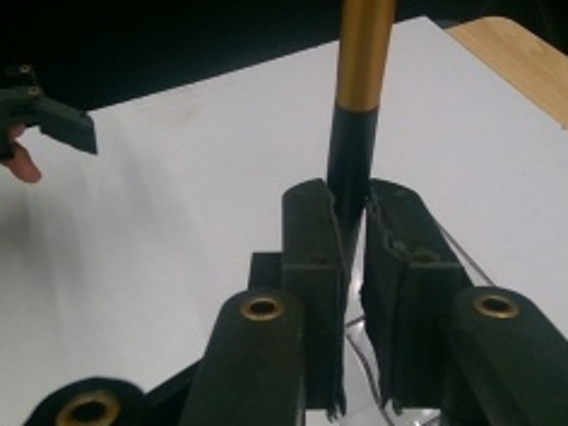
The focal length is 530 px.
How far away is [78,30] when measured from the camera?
814 mm

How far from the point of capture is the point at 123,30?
0.842 metres

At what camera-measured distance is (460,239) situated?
1.118 ft

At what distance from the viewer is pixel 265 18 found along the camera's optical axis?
93.3 cm

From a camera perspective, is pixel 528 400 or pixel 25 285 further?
pixel 25 285

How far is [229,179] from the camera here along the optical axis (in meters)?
0.393

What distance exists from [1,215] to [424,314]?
384mm

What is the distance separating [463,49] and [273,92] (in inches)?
7.38

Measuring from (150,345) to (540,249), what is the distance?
9.79 inches

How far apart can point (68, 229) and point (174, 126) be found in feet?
0.399

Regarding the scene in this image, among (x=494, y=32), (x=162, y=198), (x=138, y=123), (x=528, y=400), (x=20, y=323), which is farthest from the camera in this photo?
(x=494, y=32)

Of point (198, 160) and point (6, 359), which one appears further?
point (198, 160)

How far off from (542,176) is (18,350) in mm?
364

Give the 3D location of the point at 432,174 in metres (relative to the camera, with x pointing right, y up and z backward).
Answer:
(0.109, 0.029, -0.382)

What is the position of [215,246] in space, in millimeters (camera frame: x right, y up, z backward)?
(-46, -22, -355)

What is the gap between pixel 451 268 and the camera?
0.076 metres

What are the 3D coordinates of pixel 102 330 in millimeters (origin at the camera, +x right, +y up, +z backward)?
(-108, -70, -319)

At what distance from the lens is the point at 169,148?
420mm

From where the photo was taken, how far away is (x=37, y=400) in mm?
295

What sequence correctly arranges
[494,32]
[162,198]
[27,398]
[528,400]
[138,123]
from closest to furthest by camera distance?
1. [528,400]
2. [27,398]
3. [162,198]
4. [138,123]
5. [494,32]

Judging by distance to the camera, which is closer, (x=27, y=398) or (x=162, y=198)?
(x=27, y=398)

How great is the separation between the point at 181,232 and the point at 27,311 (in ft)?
0.348

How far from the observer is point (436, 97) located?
43.9 centimetres
